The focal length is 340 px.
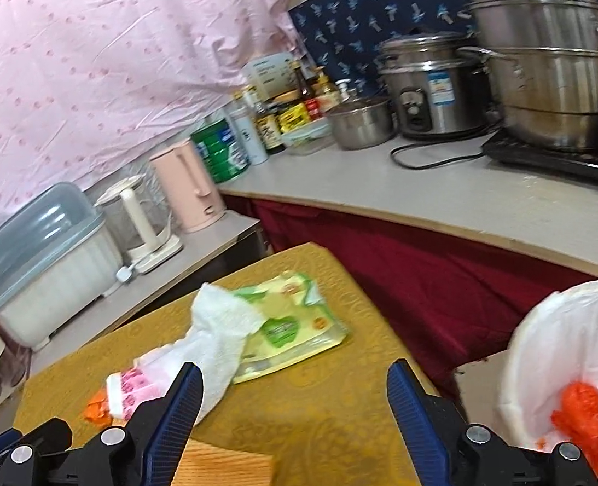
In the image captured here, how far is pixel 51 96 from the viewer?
71.0 centimetres

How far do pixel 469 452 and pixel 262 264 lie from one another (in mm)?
512

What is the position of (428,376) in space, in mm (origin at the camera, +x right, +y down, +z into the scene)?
(355, 354, 820)

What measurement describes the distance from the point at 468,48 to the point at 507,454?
54.8 centimetres

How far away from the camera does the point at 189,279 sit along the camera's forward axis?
0.749m

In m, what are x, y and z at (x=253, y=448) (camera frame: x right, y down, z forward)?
(-0.043, 0.191, 0.274)

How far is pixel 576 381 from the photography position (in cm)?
29.5

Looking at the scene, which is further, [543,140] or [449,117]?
[449,117]

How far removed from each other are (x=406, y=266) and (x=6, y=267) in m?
0.947

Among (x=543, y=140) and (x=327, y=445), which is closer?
(x=327, y=445)

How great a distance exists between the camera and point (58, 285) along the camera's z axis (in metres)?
0.658

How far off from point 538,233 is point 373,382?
0.279 m

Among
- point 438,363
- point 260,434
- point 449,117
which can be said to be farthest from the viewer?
point 438,363

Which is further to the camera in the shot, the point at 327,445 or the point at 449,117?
the point at 449,117

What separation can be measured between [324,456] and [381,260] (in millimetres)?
542

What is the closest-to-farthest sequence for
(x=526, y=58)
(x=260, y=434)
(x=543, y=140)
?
1. (x=260, y=434)
2. (x=526, y=58)
3. (x=543, y=140)

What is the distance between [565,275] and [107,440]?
1.550 ft

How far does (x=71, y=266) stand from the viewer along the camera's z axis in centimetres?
67.3

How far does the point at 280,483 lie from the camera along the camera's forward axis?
9.21 inches

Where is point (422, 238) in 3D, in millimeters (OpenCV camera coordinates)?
(233, -11, 613)

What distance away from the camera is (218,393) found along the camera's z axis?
1.076ft

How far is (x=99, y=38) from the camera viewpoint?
0.748 m

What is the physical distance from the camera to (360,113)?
31.77 inches
